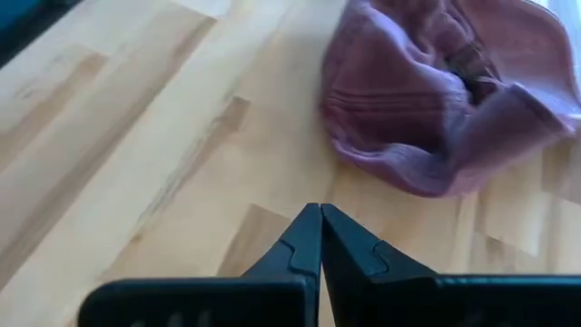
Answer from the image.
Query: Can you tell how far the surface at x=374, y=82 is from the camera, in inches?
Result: 7.2
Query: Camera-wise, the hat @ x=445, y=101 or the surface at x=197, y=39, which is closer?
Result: hat @ x=445, y=101
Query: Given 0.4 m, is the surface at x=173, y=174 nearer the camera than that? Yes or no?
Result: Yes
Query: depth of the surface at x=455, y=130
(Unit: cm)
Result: 16.6
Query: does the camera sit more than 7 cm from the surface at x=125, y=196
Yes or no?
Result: Yes
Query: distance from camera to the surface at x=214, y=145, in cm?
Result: 18.4
